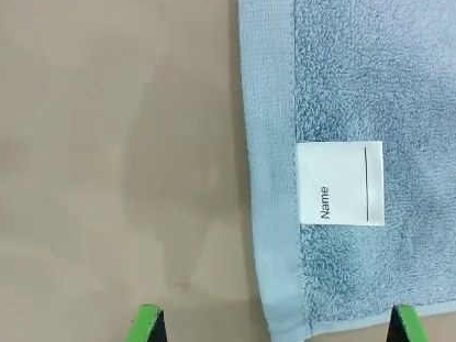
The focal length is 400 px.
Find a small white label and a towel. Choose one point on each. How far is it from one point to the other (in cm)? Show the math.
Small white label: pixel (341, 173), depth: about 14.5 cm
Towel: pixel (453, 62), depth: about 13.7 cm
Difference across the image: about 6.4 cm
Depth difference = 14.5 - 13.7 = 0.8 cm
Total distance = sqrt(difference across the image^2 + depth difference^2) = sqrt(6.4^2 + 0.8^2) = 6.4 cm
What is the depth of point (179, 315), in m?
0.167
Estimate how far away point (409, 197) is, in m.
0.155
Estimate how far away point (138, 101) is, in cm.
13.5
